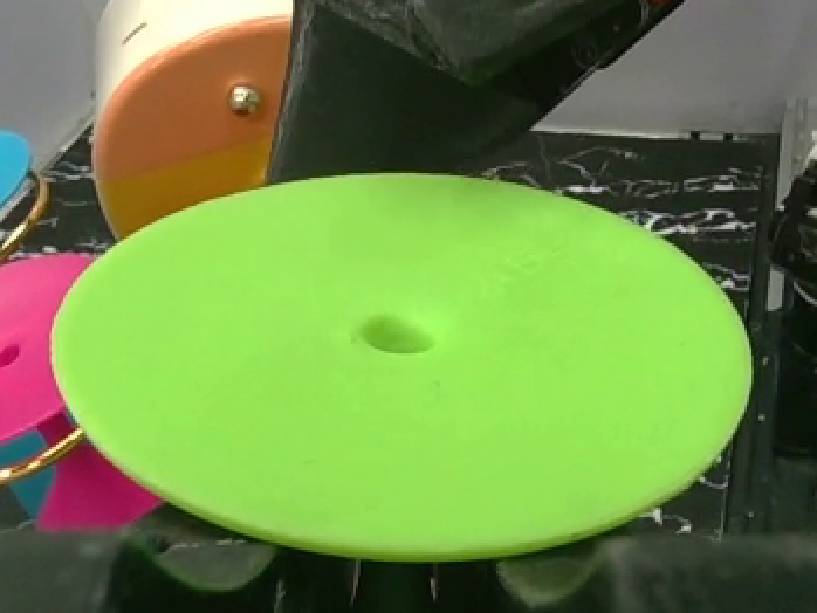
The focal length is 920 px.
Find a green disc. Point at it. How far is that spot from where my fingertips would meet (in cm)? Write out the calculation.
Where the fingertips would meet: at (393, 384), depth ≈ 14.9 cm
Green disc: at (403, 368), depth ≈ 8.8 cm
Ahead = object depth − fingertip depth = 8.8 − 14.9 = -6.1 cm
Right of the fingertips ≈ 0.2 cm
Down from the fingertips ≈ -0.9 cm
Distance = √(ahead² + right² + down²) = √((-6.1)² + 0.2² + (-0.9)²) = 6.2 cm
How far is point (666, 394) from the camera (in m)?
0.087
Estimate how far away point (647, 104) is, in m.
0.863
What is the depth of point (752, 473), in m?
0.564
